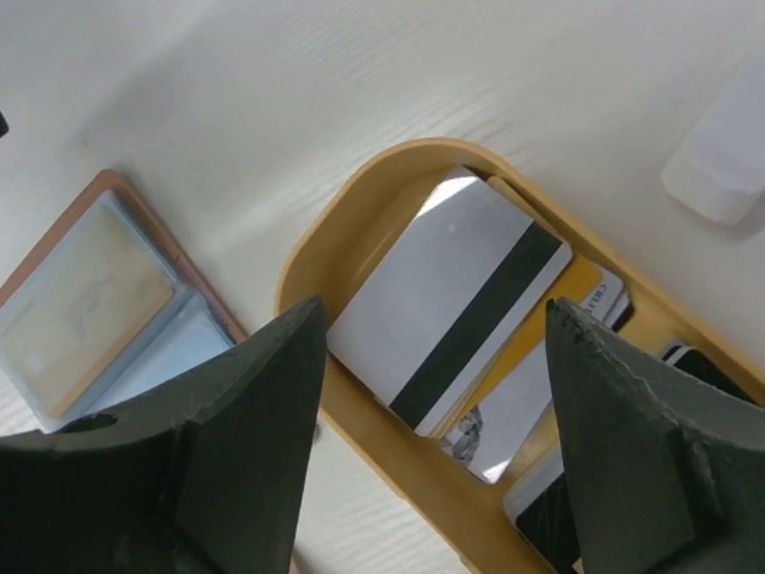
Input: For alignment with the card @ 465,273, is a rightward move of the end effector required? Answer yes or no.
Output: Yes.
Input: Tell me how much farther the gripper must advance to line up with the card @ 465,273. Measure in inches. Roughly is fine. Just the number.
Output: 2
